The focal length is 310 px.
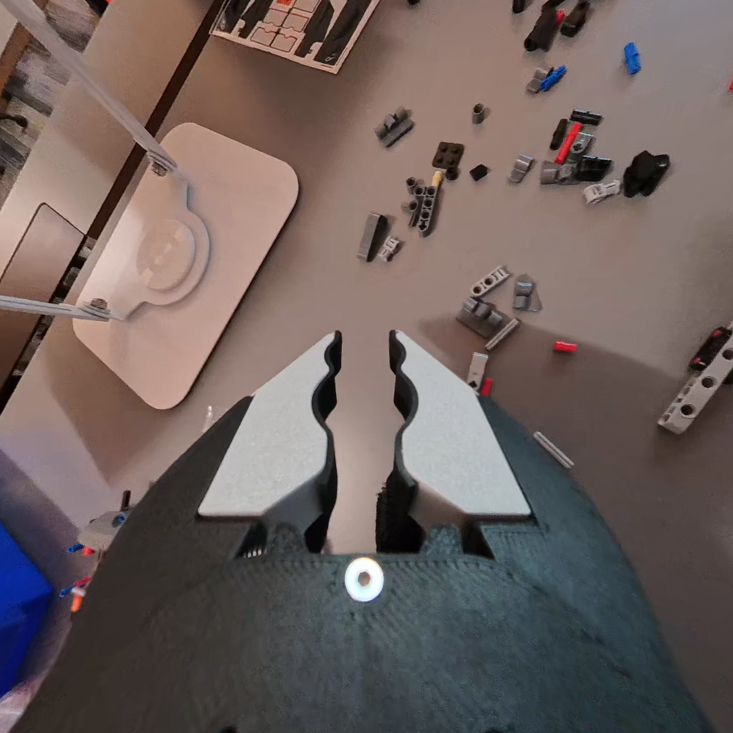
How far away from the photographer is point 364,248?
0.21 meters

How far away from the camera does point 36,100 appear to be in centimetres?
220.9

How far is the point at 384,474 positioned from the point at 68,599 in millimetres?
307

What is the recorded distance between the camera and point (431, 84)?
0.22 metres

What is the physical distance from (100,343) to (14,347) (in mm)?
134

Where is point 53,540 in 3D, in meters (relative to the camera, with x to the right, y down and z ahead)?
(-0.284, 0.157, 0.278)

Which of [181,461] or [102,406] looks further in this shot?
[102,406]

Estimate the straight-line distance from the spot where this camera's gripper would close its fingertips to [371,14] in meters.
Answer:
0.27

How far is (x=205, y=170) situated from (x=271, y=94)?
8.5 centimetres

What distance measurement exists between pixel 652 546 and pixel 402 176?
0.852 feet

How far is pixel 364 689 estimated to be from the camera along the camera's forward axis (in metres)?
0.04

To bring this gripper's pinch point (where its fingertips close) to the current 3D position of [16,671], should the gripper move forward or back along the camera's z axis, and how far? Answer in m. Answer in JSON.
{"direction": "forward", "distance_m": 0.110}

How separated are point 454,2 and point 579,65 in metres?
0.10

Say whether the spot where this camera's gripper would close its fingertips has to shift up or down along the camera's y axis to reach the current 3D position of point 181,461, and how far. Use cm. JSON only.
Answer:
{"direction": "down", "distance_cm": 3.8}

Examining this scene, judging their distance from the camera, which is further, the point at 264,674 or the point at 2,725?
the point at 2,725

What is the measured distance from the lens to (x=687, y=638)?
146 mm

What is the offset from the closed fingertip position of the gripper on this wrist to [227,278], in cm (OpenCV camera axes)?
(-11.2, -5.6, 9.7)

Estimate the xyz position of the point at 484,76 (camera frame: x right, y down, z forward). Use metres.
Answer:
(0.079, -0.194, 0.206)

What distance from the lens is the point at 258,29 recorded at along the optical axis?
27.1cm

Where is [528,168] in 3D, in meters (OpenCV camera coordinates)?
(0.099, -0.121, 0.188)

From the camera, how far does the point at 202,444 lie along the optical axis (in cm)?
7.8

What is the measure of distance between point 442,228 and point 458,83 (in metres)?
0.10

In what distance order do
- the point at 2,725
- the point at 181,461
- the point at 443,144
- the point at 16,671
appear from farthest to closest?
the point at 16,671 > the point at 2,725 > the point at 443,144 > the point at 181,461

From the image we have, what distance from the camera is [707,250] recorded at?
0.16 metres

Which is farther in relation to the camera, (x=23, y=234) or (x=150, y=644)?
(x=23, y=234)

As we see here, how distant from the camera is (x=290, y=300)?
0.763ft

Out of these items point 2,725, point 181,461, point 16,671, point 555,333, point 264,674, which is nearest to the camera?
point 264,674
